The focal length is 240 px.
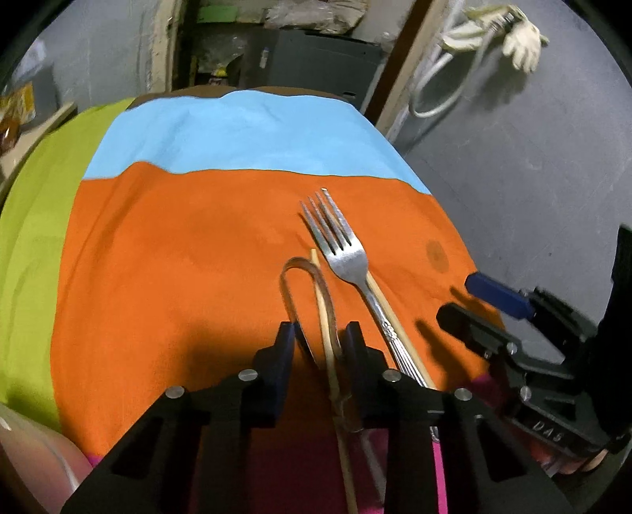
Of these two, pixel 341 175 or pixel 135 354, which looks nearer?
pixel 135 354

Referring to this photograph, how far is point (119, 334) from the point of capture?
0.300 feet

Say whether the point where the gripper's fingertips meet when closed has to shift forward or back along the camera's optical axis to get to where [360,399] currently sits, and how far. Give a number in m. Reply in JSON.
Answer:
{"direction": "back", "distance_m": 0.059}

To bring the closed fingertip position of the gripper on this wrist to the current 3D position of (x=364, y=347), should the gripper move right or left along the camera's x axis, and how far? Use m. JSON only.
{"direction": "right", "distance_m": 0.020}

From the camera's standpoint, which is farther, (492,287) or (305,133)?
(305,133)

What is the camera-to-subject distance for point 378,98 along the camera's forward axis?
0.689 meters

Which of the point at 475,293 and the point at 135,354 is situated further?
the point at 475,293

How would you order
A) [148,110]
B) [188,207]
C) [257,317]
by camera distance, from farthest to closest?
[148,110] > [188,207] > [257,317]

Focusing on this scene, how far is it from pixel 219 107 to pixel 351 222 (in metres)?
0.202

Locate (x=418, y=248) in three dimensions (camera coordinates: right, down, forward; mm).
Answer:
(83, -15, 189)

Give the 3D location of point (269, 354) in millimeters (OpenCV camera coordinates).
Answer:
(-19, 36, 94)

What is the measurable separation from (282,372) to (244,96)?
12.23 inches

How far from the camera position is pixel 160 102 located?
19.7 cm

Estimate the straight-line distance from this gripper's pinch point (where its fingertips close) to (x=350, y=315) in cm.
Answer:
2.3

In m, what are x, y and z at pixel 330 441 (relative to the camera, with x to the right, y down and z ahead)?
(0.006, 0.086, 0.098)

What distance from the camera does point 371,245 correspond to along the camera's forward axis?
17.6cm

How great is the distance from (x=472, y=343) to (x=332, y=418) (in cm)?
8.3

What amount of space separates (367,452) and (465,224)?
2.464ft

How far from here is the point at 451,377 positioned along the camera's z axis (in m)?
0.131

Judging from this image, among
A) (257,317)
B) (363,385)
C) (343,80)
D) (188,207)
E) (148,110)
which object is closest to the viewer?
(363,385)

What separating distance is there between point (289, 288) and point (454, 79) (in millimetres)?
834

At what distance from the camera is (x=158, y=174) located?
14.6 cm

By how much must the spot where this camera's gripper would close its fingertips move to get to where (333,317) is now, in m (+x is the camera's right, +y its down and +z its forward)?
(0.009, -0.006, 0.005)

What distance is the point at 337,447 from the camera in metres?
0.096

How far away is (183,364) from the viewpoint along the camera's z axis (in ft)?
0.322

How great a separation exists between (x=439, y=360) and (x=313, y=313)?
9.1cm

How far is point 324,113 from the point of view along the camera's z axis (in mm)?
264
